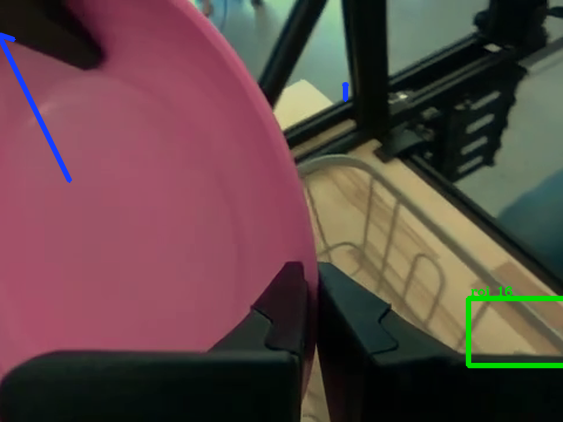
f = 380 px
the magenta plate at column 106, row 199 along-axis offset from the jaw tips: 4.9 cm
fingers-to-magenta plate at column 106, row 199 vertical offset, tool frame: up by 0.9 cm
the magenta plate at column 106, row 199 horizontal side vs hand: left
